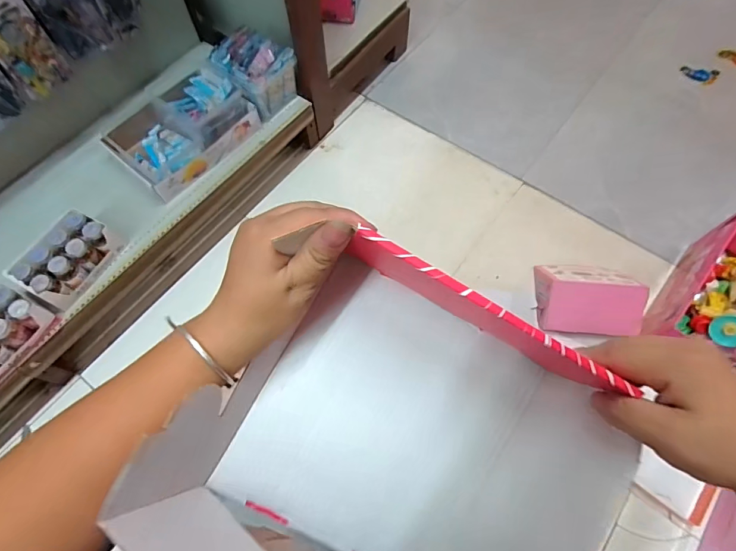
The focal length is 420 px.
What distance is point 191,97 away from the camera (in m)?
1.117

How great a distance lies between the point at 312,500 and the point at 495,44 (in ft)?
5.795

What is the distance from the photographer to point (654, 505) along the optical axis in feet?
2.992

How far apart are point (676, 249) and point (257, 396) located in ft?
4.375

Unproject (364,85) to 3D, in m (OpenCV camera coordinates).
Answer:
(-0.013, -0.648, 1.463)

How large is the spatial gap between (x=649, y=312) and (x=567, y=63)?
956 millimetres

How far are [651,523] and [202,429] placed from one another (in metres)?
1.073

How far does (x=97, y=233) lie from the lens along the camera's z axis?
939 mm

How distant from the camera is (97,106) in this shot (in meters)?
1.116

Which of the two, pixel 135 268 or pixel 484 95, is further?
pixel 484 95

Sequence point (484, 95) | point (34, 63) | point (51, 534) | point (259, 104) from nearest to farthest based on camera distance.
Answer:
point (51, 534)
point (34, 63)
point (259, 104)
point (484, 95)

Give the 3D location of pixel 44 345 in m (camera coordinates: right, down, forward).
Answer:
(-0.704, 0.152, 0.894)

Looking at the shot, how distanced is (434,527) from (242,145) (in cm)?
104.8

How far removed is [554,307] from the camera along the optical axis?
102.6 cm

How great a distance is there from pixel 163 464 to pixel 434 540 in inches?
8.24

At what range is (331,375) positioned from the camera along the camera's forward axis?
301mm

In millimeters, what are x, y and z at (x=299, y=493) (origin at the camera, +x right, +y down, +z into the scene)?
(-50, 159, 296)

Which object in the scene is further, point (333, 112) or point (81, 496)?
point (333, 112)

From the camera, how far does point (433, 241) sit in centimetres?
109.9

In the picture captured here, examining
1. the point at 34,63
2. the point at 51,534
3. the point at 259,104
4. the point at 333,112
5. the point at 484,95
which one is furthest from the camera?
the point at 484,95

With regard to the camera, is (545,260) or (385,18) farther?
(385,18)

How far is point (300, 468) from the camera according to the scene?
0.973ft

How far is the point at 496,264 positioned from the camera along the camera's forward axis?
1163mm
